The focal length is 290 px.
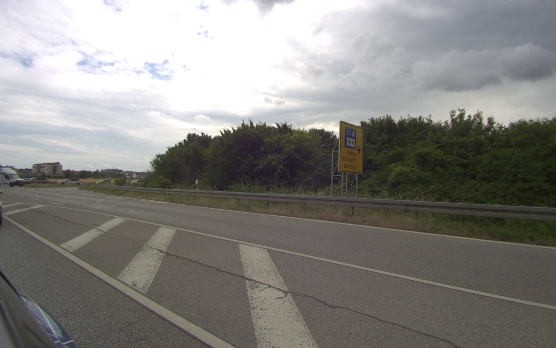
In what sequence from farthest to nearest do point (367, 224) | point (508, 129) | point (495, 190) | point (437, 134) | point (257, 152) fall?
1. point (257, 152)
2. point (437, 134)
3. point (508, 129)
4. point (495, 190)
5. point (367, 224)

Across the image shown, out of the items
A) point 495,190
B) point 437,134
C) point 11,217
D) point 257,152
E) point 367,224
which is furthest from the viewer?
point 257,152

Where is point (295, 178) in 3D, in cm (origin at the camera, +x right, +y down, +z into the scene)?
(180, 40, 2346)

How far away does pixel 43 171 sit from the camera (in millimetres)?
46462

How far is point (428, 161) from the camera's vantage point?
703 inches

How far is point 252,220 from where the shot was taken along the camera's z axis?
397 inches

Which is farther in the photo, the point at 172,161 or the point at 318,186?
the point at 172,161

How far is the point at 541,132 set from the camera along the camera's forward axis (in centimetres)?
1535

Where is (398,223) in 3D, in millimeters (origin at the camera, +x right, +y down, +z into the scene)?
(3630, 1415, 8369)

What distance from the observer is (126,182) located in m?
34.3

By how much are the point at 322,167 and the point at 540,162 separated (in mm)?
12517

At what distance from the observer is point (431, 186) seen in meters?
16.4

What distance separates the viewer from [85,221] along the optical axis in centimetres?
1001

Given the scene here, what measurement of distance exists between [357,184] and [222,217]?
1109 cm

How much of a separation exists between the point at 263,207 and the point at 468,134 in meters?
15.2

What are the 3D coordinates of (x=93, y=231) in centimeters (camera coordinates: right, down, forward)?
(-496, 156, 796)

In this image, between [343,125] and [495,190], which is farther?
[495,190]

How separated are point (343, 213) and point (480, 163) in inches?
437

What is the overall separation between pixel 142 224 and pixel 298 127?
1897 centimetres

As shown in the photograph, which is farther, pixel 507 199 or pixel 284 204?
pixel 507 199

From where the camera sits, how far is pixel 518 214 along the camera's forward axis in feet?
22.7

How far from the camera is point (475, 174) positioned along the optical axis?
16.4 metres

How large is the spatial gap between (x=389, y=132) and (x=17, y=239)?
22.1 meters
